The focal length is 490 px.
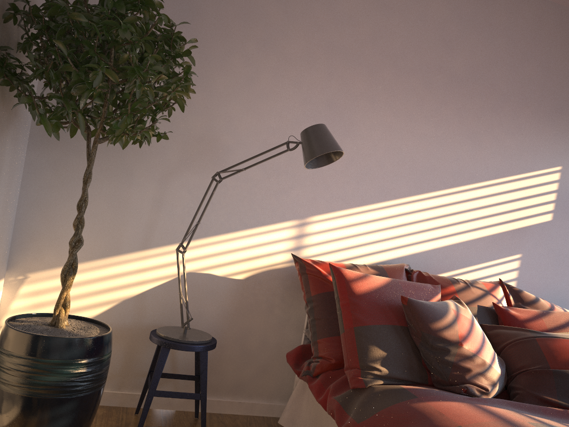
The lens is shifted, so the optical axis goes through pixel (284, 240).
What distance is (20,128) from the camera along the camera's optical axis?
230 cm

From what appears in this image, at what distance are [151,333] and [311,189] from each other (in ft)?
3.98

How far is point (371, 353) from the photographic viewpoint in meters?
2.23

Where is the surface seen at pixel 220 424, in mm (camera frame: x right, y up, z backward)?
(-348, -997, -2670)

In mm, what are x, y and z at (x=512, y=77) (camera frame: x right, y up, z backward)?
(1494, 1073, -3230)

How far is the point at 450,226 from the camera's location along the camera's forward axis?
3.17 metres

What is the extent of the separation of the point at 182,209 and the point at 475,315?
173 cm

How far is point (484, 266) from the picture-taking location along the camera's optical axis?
3263mm

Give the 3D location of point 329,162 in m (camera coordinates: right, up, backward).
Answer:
(0.21, 0.38, -2.36)

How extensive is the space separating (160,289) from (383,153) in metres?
1.55

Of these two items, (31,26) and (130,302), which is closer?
(31,26)

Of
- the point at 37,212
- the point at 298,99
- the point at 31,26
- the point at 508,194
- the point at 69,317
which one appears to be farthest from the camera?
the point at 508,194

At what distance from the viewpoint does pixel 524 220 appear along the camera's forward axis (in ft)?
10.9

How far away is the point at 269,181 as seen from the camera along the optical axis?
283 cm

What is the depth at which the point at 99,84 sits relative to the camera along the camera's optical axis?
1.73 metres

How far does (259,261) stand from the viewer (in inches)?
112

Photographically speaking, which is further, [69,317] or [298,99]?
[298,99]

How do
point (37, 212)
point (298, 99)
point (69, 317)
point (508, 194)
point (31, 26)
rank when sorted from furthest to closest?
point (508, 194), point (298, 99), point (37, 212), point (69, 317), point (31, 26)

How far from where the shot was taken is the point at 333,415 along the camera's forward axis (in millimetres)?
2137

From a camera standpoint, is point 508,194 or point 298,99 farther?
point 508,194

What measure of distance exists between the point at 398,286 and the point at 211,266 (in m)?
1.03

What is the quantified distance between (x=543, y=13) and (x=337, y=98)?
159 cm

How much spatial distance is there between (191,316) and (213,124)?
3.46ft
